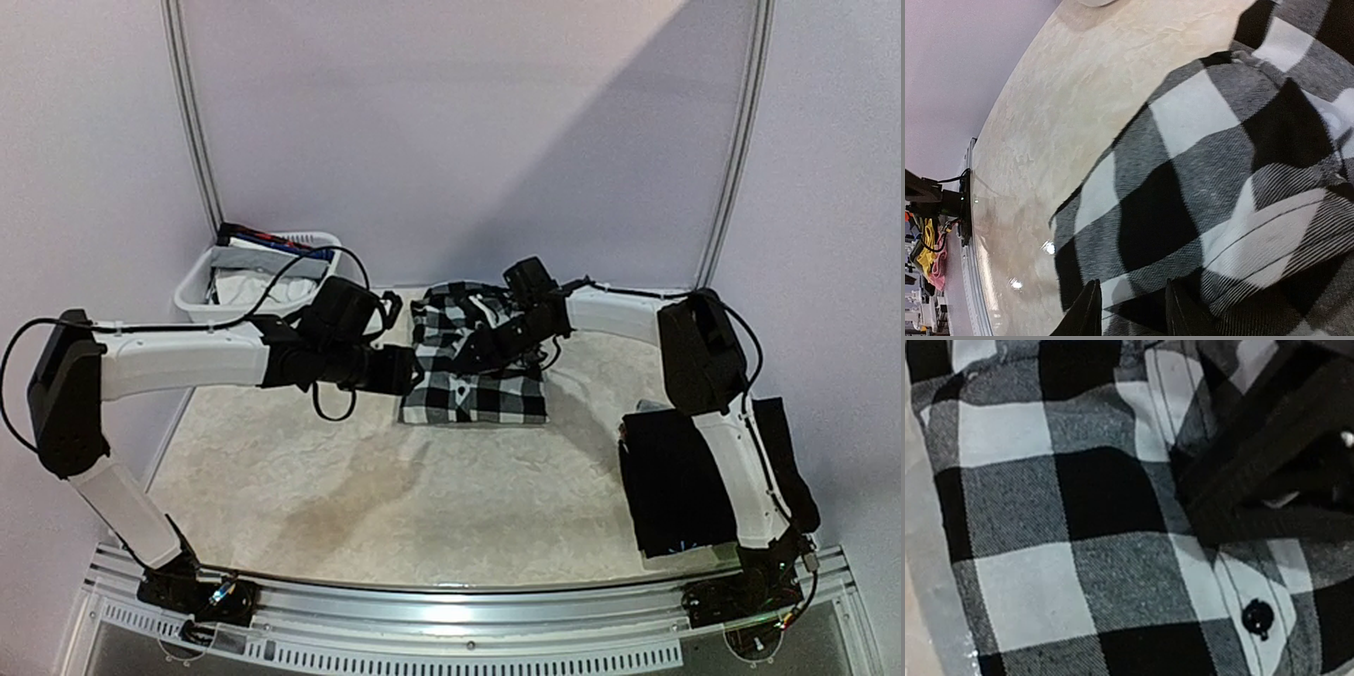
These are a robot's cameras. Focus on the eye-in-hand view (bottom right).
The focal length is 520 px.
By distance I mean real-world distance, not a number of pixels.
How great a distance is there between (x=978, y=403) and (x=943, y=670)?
123 mm

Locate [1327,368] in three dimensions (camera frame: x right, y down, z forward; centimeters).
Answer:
(6.2, -4.6, 15.4)

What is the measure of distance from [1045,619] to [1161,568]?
0.161ft

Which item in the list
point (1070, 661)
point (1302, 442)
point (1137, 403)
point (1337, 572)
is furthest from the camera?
point (1137, 403)

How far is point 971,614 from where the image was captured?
196 mm

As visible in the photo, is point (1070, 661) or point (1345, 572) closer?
point (1070, 661)

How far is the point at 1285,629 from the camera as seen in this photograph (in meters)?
0.195

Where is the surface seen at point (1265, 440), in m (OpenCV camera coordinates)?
(0.045, -0.023, 0.170)

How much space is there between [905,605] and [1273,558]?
0.162 metres

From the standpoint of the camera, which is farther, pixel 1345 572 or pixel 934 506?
pixel 934 506

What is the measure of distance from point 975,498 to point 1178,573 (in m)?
0.088

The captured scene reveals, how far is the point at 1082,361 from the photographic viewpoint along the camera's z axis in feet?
0.824

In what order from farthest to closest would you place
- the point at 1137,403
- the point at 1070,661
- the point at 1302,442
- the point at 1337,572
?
the point at 1137,403 → the point at 1337,572 → the point at 1070,661 → the point at 1302,442

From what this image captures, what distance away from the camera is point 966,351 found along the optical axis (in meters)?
0.263

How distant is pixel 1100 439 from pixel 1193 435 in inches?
1.58

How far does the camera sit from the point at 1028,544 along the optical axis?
0.202m

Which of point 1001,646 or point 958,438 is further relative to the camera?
point 958,438

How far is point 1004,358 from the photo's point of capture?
0.857ft

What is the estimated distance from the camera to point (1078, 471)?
215mm

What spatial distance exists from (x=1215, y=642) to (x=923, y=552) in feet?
0.450

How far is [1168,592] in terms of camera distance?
198mm

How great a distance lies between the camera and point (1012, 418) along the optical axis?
23.1 cm

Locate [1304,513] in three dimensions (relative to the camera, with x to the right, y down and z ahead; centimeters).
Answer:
(6.2, 0.1, 17.8)
